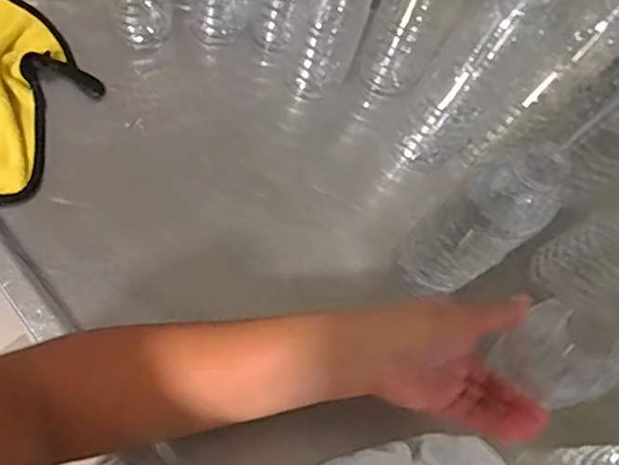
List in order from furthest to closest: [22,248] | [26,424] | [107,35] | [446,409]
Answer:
[107,35]
[22,248]
[446,409]
[26,424]

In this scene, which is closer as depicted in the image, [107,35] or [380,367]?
[380,367]

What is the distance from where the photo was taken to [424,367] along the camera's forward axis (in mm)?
406

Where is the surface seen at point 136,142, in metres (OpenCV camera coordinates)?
(-0.171, -0.089, 0.596)

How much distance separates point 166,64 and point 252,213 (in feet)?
0.611

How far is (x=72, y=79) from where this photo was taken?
601 millimetres

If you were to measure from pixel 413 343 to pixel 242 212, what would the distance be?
9.53 inches

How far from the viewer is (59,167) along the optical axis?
1.875 ft

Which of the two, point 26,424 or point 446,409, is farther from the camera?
point 446,409

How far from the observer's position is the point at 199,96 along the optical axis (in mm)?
624

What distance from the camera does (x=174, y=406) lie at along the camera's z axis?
1.181ft

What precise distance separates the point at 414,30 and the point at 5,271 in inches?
17.07

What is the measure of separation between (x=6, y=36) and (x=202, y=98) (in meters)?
0.211

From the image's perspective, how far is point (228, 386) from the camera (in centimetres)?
36.9

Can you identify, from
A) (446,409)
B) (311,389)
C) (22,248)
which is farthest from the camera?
(22,248)

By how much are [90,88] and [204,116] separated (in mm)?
120

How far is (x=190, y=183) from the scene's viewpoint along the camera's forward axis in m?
0.591

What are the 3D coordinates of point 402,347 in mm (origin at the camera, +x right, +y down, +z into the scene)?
(54, 71, 398)

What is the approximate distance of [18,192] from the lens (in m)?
0.547

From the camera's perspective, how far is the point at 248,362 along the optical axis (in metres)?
0.375

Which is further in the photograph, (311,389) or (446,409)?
(446,409)

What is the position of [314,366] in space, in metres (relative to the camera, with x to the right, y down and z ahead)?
(0.001, 0.082, 0.386)

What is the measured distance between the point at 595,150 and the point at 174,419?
439 mm
